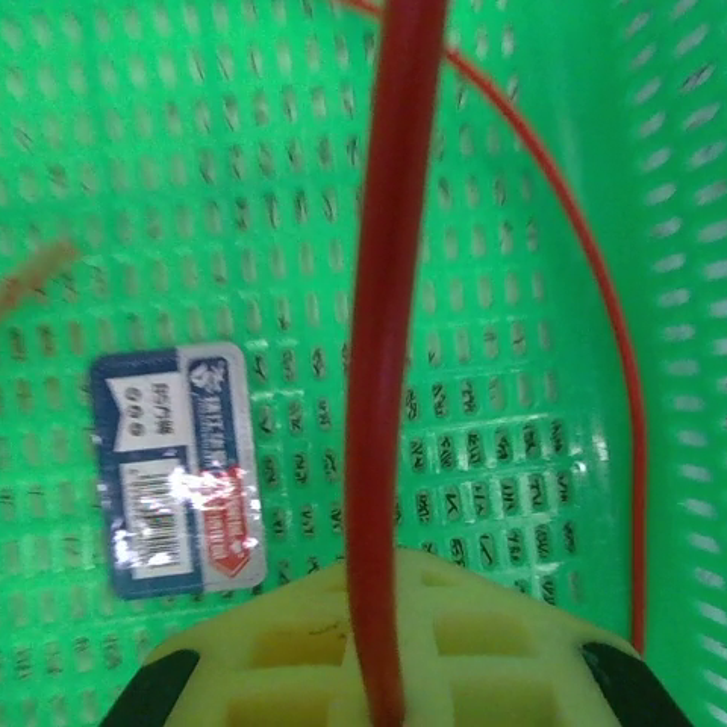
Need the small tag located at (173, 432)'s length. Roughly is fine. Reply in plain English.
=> Based on the photo, the length of the small tag located at (173, 432) is estimated at 54 mm.
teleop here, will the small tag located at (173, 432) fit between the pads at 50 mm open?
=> yes
